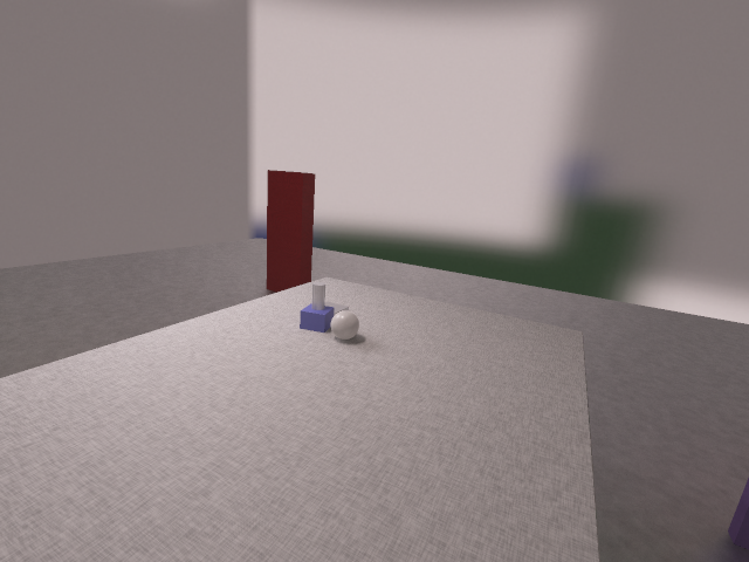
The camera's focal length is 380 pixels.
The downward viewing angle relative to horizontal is 14°.
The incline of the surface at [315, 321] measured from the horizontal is 90°.
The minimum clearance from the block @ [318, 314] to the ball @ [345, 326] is 2.2 cm.
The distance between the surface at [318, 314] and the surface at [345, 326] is 9.1 cm.
